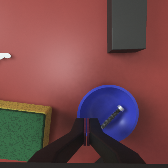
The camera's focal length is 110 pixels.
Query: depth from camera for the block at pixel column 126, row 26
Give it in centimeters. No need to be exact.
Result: 11 cm
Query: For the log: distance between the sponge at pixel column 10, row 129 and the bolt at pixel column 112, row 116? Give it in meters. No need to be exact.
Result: 0.12 m
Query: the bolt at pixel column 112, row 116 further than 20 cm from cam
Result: no
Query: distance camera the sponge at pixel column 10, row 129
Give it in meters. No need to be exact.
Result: 0.12 m
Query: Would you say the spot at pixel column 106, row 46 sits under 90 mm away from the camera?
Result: no
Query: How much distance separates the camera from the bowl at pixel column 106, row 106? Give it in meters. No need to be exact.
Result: 0.15 m
